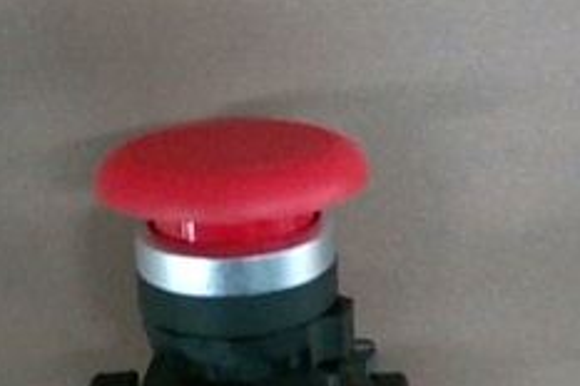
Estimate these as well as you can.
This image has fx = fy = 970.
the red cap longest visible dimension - 0.037m
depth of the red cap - 0.127m
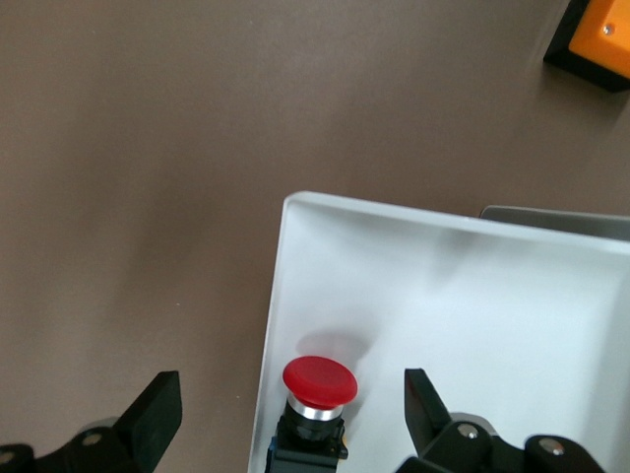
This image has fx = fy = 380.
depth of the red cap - 0.189m
